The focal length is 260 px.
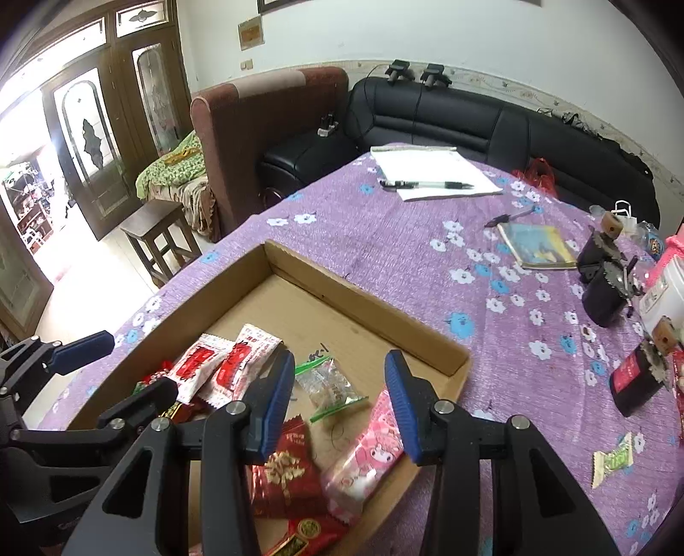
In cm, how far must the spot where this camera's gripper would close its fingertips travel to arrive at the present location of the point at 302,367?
6.2

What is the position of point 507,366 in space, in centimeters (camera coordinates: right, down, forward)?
(13.8, 6.5, 17.9)

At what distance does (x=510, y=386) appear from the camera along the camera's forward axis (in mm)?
167

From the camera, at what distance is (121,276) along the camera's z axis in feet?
4.687

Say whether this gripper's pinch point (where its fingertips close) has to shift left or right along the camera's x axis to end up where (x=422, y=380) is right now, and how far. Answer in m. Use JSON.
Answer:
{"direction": "right", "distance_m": 0.030}

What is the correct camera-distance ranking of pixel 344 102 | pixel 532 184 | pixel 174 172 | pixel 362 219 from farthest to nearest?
pixel 174 172 → pixel 344 102 → pixel 532 184 → pixel 362 219

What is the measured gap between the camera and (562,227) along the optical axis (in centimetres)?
29.3

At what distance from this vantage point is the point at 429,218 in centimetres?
31.7

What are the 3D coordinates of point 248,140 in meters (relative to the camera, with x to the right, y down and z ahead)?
(-0.427, -0.681, 1.025)

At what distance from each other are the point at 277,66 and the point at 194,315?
7.135 ft

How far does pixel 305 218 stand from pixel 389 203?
0.389 feet

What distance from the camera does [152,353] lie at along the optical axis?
176 mm

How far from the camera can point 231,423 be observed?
0.066 metres

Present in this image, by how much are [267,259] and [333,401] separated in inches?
5.98

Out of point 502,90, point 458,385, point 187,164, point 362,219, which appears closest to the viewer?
point 458,385

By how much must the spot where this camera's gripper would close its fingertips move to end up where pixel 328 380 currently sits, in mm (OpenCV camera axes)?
(-9, 24, 34)

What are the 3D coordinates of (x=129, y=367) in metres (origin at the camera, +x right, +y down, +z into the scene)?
(-0.175, 0.066, 0.159)

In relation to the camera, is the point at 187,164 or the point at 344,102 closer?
the point at 344,102

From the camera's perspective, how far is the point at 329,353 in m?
0.198

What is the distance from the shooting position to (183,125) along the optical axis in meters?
2.191

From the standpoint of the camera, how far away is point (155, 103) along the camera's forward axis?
1755 millimetres

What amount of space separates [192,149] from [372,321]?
2360 millimetres

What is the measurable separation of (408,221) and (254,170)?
1095mm

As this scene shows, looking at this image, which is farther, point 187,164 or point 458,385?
point 187,164

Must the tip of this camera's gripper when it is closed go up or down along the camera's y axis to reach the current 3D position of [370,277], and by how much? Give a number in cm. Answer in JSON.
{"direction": "up", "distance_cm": 4.6}

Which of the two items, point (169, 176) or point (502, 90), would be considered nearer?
point (502, 90)

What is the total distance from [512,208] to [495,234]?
0.089 metres
